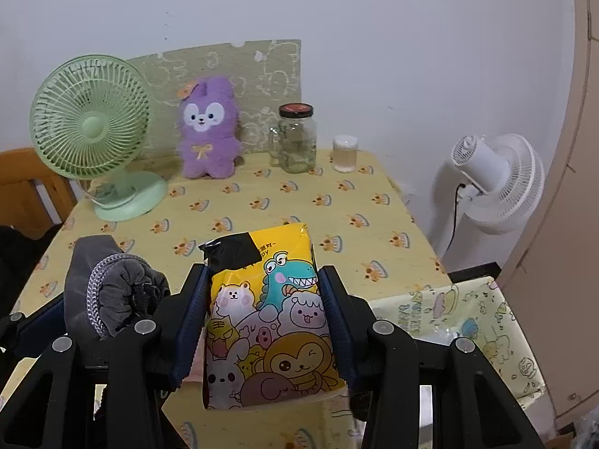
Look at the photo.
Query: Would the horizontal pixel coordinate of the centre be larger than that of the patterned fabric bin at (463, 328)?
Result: No.
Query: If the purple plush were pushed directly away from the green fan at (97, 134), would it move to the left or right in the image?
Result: Right.
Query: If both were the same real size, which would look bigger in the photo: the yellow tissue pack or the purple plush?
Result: The yellow tissue pack.
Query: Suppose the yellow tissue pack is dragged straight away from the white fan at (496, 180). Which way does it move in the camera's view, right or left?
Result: Left.
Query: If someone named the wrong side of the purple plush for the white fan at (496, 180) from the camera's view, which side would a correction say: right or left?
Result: Right.
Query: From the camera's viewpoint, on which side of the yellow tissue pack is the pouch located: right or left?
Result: Left.
